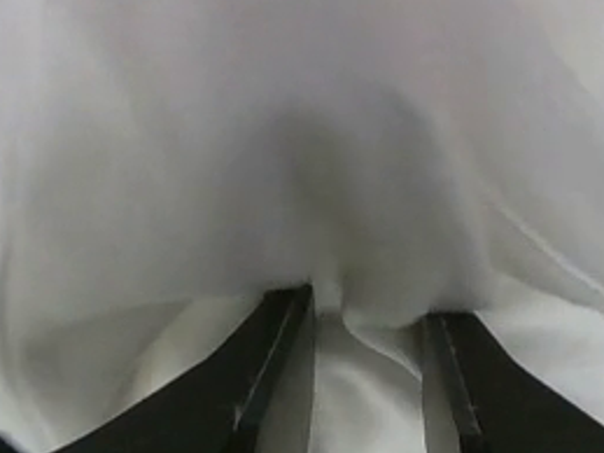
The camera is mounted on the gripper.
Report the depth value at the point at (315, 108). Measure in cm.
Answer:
14.1 cm
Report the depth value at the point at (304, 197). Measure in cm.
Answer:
14.8 cm
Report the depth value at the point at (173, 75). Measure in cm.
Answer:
14.4 cm
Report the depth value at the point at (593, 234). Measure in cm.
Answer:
13.9 cm
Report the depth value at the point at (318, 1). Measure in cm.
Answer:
13.6 cm
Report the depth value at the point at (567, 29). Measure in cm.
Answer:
13.2 cm
